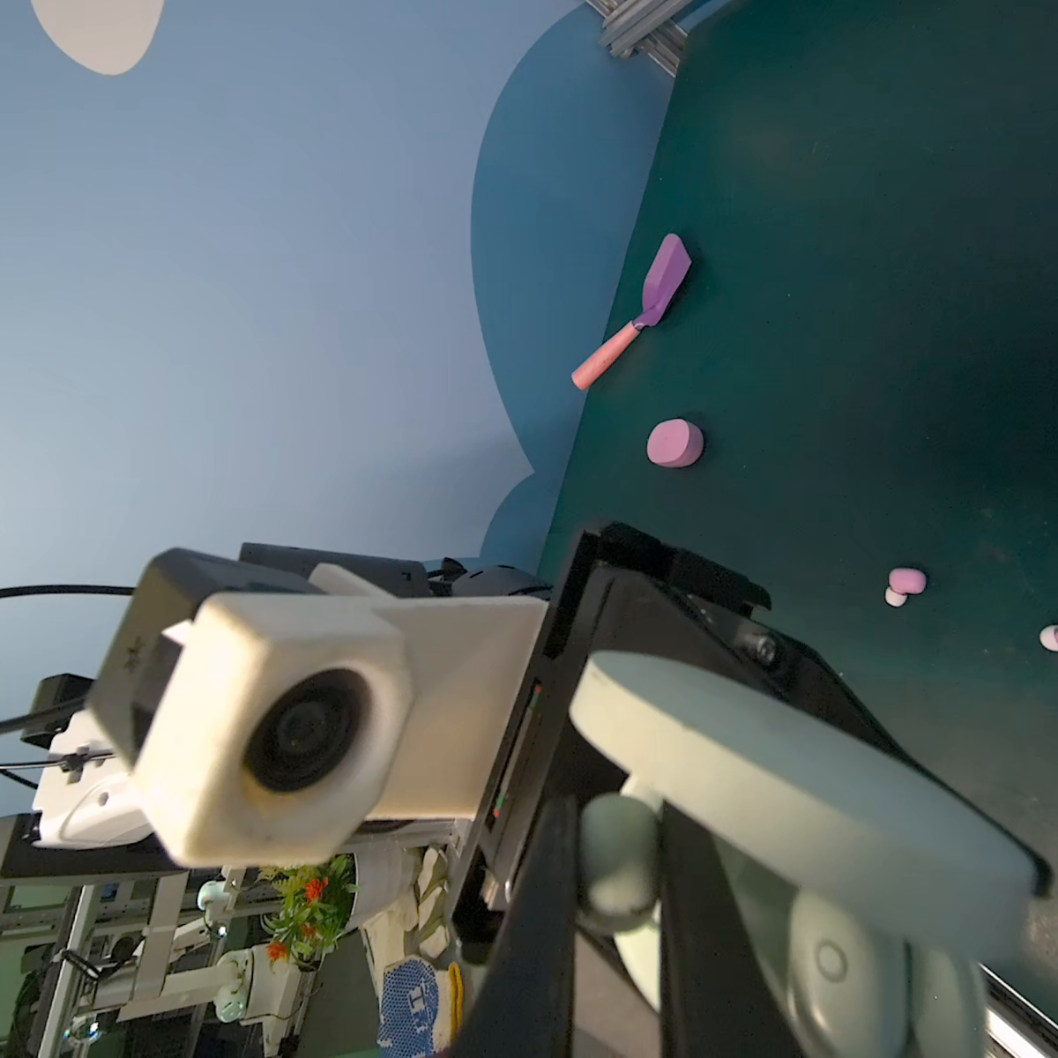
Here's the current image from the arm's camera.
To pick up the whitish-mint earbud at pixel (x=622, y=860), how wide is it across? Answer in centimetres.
1.0

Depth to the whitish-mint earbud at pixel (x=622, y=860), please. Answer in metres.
0.078

